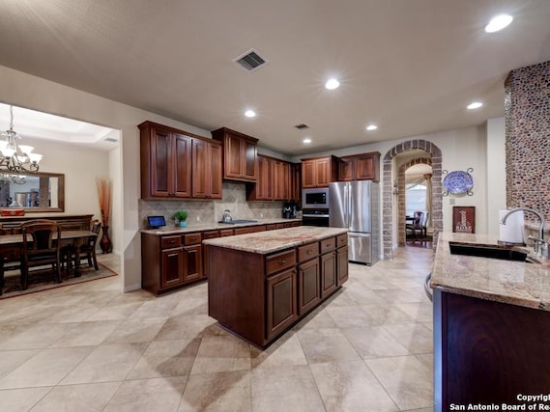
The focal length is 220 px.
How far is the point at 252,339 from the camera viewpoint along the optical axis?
1.93m

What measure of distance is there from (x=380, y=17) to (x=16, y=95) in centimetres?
350

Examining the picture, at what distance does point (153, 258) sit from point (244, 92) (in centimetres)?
249

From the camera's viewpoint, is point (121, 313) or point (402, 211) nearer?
point (121, 313)

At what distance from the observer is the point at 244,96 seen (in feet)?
9.50

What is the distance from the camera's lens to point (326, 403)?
4.54ft

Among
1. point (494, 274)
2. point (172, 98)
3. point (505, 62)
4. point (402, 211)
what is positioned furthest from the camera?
point (402, 211)

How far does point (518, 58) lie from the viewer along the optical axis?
215cm

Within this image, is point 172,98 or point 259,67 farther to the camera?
point 172,98

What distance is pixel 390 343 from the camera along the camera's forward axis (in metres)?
1.98

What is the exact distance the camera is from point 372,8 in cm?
159

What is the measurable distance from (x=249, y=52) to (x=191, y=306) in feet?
9.21

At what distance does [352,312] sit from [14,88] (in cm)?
430

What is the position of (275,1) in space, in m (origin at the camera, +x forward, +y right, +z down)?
(1.53, 0.00, -1.40)

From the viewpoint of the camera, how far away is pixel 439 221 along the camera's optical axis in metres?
4.39

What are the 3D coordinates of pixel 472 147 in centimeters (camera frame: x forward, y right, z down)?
(413, 356, -107)

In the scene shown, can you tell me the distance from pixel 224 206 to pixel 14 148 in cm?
365

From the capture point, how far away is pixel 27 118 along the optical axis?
4.18 meters

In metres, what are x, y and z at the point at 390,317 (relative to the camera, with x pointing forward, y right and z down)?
(2.42, 1.24, 1.20)

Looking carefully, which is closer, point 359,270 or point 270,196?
point 359,270

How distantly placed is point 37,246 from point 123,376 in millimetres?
3046

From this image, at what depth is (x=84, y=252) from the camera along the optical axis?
160 inches

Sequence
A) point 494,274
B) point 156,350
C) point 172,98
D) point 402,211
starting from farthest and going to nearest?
point 402,211
point 172,98
point 156,350
point 494,274
